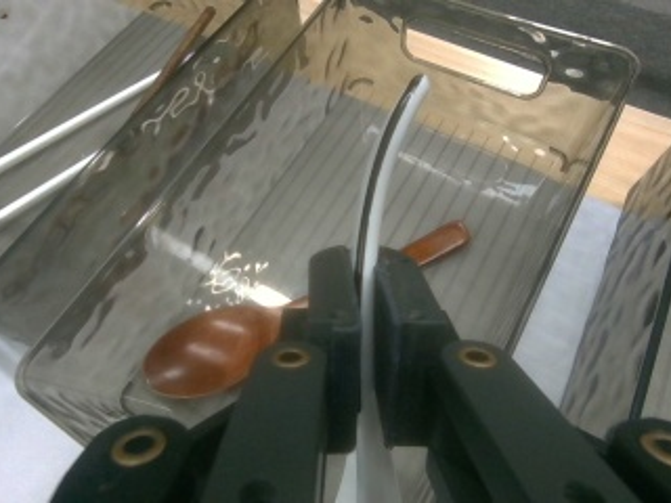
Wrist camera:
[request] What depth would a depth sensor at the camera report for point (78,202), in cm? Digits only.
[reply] 20.6
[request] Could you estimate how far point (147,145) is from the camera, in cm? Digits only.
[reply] 22.8
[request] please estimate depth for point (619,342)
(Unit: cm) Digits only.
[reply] 18.5
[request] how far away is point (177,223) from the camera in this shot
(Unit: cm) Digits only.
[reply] 21.1
